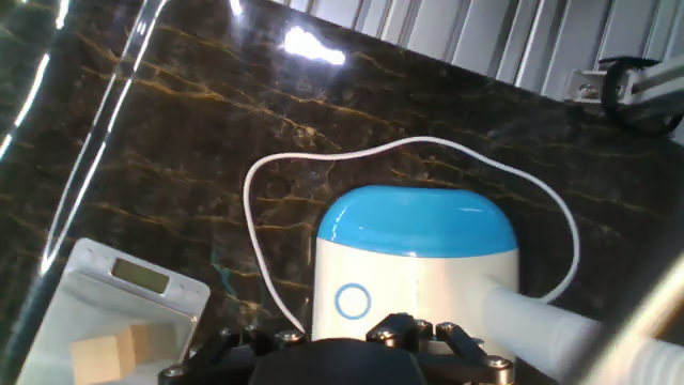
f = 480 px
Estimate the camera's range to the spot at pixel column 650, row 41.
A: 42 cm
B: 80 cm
A

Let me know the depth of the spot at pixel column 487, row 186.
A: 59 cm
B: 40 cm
B

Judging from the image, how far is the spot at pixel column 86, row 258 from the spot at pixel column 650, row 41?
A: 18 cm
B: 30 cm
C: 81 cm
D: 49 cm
D

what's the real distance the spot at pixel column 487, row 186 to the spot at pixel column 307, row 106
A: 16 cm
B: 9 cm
A

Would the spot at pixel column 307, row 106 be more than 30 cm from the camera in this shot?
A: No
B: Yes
B

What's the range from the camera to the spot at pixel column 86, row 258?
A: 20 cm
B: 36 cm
B

